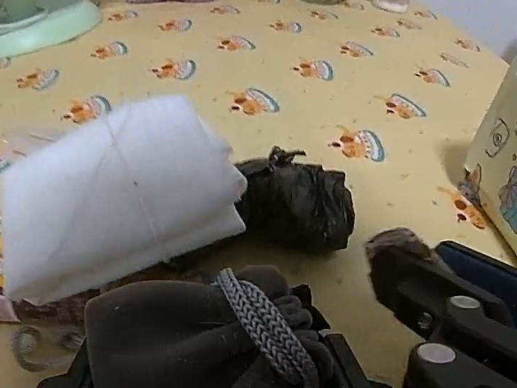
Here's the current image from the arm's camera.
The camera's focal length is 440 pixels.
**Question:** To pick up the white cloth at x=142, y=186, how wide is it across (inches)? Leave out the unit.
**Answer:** 3.6

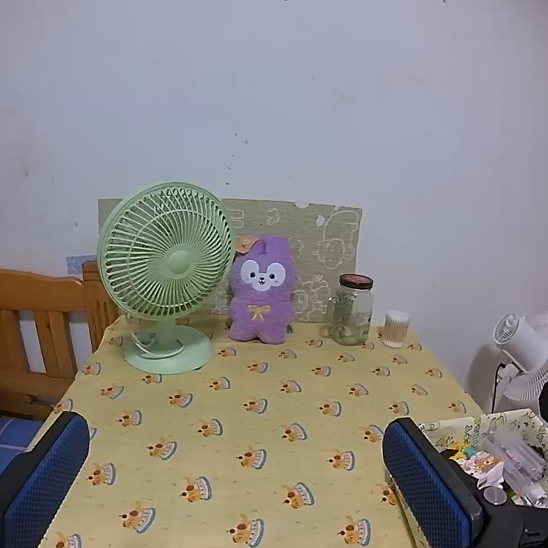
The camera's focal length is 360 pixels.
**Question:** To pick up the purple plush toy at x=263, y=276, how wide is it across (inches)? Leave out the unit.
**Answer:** 4.9

